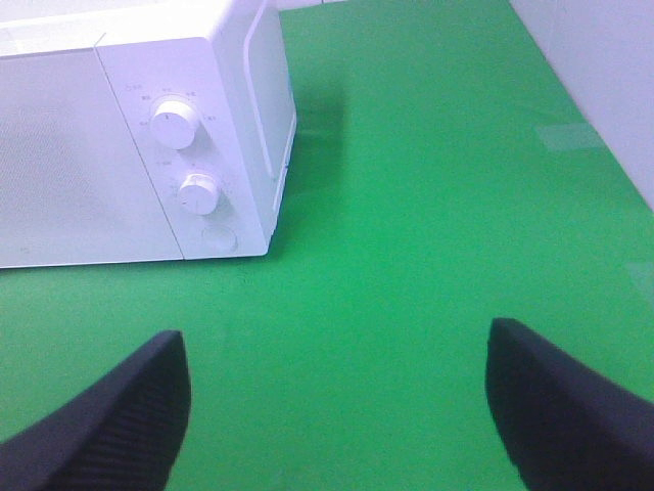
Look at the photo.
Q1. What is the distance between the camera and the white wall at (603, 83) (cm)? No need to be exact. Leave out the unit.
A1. 67

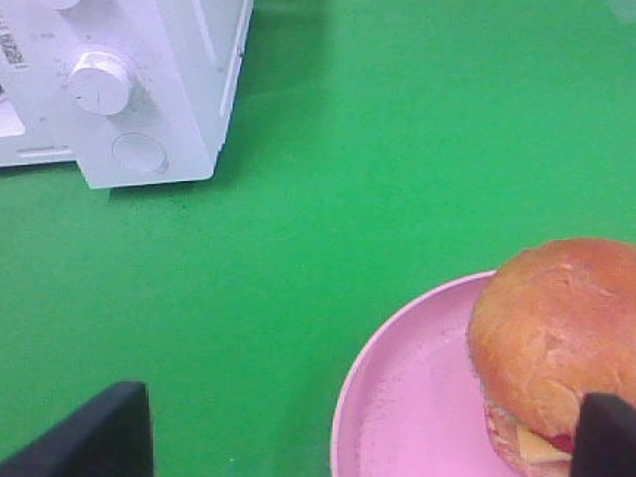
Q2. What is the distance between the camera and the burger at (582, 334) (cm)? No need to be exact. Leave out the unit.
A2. 29

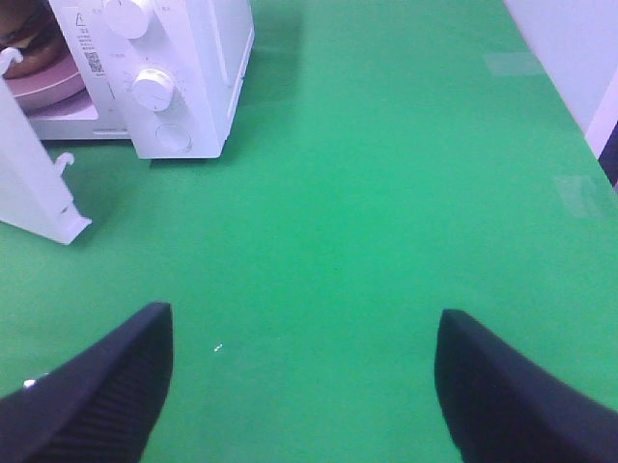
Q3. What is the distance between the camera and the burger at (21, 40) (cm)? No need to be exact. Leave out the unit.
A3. 52

